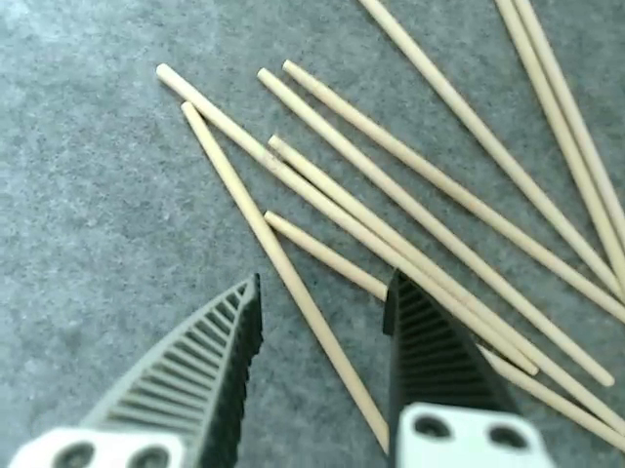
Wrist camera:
Distance from pixel (105, 263) to pixel (433, 227)?
[a] 3 in
[b] 5 in
[c] 8 in

[b]

Depth to pixel (105, 263), please.
[a] 4 in
[b] 6 in

[b]

Is pixel (505, 332) or is pixel (234, 316) the farther one from the camera?
[a] pixel (505, 332)
[b] pixel (234, 316)

[a]

What's the distance to pixel (10, 92) from the camera position?
[a] 3 in
[b] 6 in
[c] 4 in

[b]

In three-dimensional space, how far apart are pixel (505, 332) and pixel (232, 381)?
[a] 5 in
[b] 3 in
[c] 7 in

[a]

How far from the camera would you say pixel (517, 323) is?
[a] 5 in
[b] 7 in
[c] 10 in

[b]

Please tell me the depth of pixel (232, 381) as seen from the camera.
[a] 7 in
[b] 4 in

[b]

Estimate depth: pixel (433, 227).
[a] 7 in
[b] 1 in
[c] 2 in
[d] 3 in

[a]

